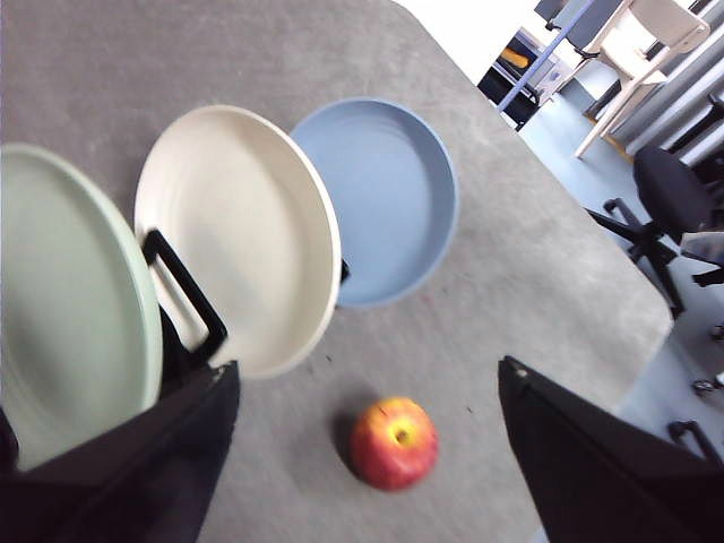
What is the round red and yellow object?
An apple.
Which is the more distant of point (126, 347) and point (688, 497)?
Point (126, 347).
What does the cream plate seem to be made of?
Plastic, by the look of it.
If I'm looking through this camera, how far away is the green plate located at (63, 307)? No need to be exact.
Roughly 0.33 m.
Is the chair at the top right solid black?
No, it's pale beige.
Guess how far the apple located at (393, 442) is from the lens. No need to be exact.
Roughly 0.42 m.
